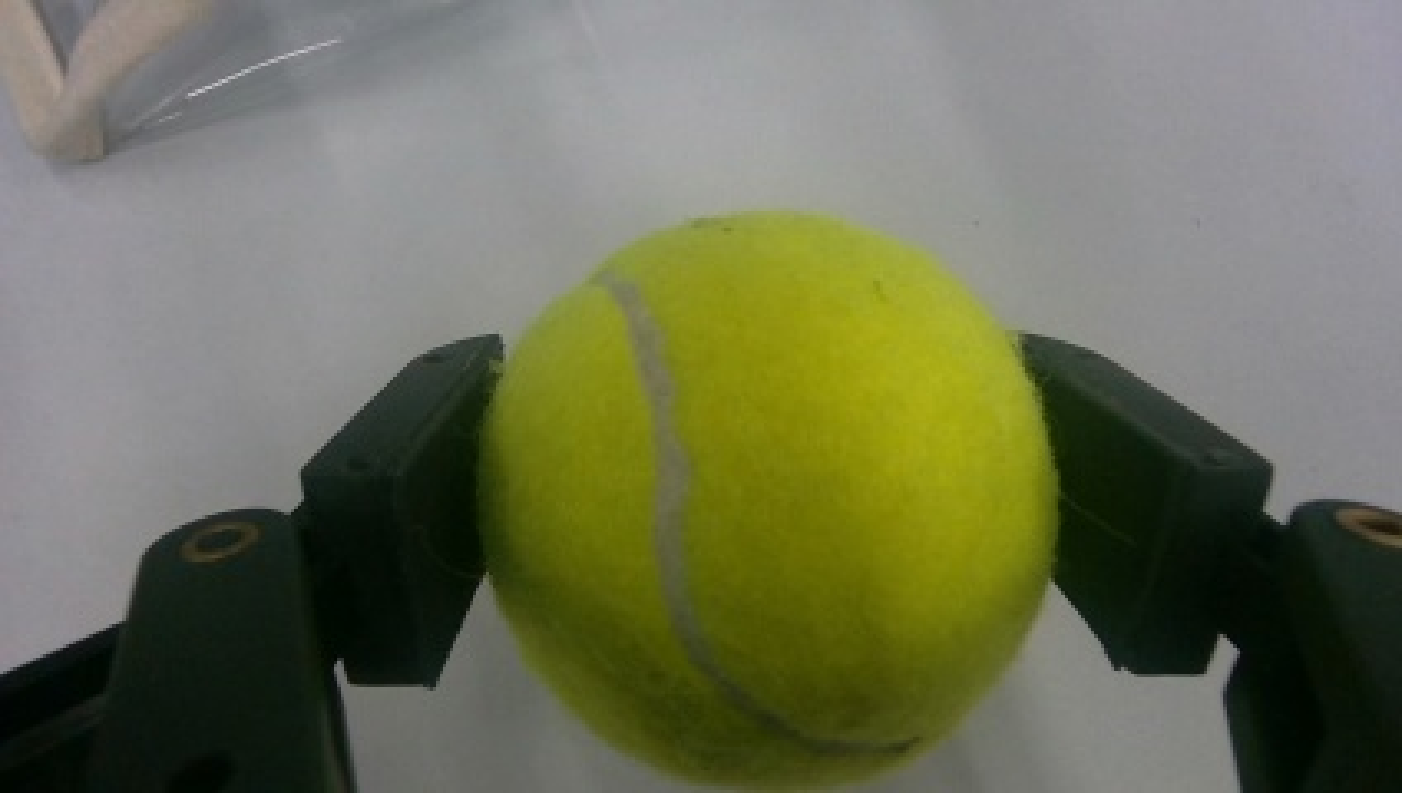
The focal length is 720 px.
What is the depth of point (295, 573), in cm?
6.2
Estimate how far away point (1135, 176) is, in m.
0.13
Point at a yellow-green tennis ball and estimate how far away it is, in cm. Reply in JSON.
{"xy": [772, 480], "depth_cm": 6.3}
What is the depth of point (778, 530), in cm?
6.2
